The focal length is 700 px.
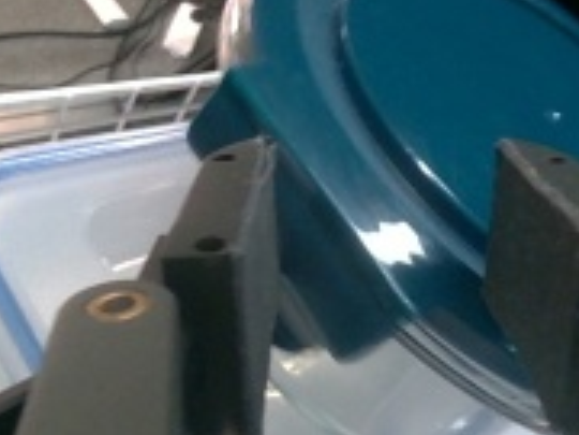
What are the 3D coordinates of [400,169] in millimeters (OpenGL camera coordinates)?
(23, 10, -140)

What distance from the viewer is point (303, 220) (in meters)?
0.12

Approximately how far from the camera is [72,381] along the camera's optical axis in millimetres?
67

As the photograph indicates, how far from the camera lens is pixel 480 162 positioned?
15.4 centimetres

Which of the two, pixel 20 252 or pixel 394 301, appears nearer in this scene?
pixel 394 301

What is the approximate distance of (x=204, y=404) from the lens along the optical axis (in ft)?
0.28

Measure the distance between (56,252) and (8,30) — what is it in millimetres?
1636

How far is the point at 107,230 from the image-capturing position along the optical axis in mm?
175

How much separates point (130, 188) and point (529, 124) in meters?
0.10

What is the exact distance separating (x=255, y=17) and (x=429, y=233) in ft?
0.20

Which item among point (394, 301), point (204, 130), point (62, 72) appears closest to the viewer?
point (394, 301)

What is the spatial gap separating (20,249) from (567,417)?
0.12 meters

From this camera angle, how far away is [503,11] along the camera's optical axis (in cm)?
21.4

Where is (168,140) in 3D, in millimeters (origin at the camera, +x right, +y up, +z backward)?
(-34, 22, -203)

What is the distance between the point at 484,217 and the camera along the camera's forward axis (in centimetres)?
13.4

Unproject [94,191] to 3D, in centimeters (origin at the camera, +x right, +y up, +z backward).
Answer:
(-4.9, 0.7, -18.1)

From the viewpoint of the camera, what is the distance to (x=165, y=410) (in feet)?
0.20

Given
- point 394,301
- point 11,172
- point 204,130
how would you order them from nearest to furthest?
1. point 394,301
2. point 204,130
3. point 11,172

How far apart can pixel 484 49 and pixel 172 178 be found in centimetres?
9.4

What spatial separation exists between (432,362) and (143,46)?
1803 millimetres

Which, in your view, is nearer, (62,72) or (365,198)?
(365,198)

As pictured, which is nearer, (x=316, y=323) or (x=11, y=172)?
(x=316, y=323)

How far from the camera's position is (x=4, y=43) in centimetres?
159.0
